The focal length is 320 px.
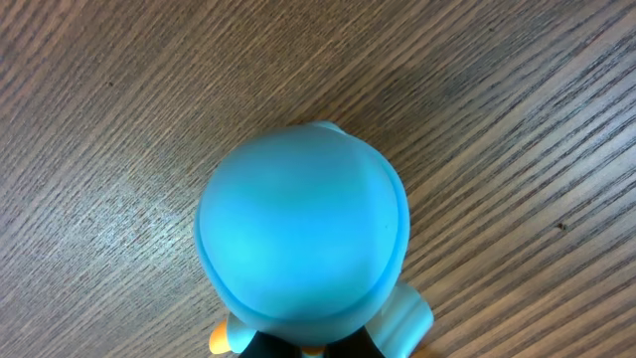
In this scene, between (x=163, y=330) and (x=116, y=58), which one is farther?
(x=163, y=330)

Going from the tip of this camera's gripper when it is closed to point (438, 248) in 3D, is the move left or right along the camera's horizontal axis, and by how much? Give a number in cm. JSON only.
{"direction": "right", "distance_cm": 4.4}

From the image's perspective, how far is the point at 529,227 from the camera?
0.108 meters

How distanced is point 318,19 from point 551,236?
4.12 inches

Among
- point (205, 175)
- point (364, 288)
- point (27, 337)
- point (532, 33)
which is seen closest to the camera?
point (364, 288)

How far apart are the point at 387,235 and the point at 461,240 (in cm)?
4.9

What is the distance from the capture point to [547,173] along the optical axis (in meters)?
0.103

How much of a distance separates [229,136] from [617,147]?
125 mm

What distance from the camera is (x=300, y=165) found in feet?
0.253

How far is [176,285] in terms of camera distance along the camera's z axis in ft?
0.422

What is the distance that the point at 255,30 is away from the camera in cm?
10.3

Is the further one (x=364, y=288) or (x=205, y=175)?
(x=205, y=175)

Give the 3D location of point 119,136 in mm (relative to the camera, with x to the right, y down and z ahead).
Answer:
(-71, -15, 117)

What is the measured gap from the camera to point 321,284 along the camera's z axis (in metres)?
0.072

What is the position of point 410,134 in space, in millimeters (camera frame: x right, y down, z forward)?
(31, -14, 105)

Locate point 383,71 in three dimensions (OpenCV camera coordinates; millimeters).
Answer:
(21, -34, 102)

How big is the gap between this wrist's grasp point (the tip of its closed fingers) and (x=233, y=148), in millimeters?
56

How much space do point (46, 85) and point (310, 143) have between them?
106 mm

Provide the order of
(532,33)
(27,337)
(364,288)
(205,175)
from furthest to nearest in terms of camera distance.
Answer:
1. (27,337)
2. (205,175)
3. (532,33)
4. (364,288)

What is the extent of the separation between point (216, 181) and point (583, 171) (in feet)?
0.370

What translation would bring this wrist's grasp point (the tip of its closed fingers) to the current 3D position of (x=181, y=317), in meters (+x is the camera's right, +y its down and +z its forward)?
(-0.055, 0.023, 0.037)

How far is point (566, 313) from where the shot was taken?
113 mm

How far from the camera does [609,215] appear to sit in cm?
10.4

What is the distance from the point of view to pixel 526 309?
11.4cm

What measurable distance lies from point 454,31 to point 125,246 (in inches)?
5.54

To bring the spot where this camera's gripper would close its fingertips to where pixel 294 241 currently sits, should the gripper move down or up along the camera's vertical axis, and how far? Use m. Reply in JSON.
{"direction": "up", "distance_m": 0.021}

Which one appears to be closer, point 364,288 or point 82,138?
point 364,288
